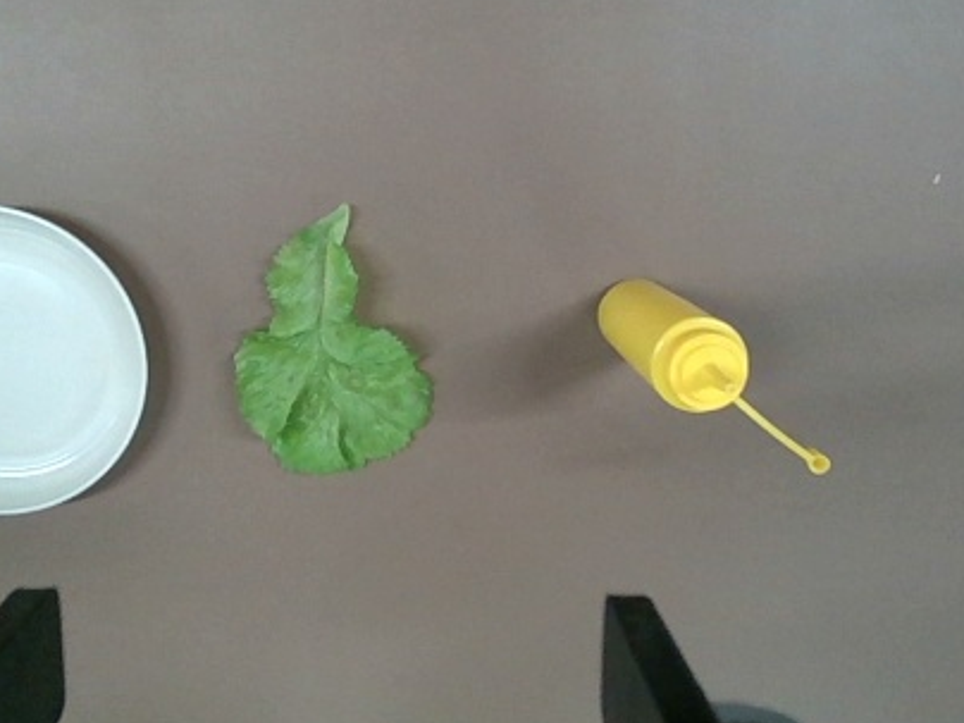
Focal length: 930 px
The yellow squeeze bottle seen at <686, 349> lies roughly 12 in from the fingertips.
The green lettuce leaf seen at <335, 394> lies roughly 16 in from the fingertips.
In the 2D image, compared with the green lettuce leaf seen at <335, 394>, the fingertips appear lower.
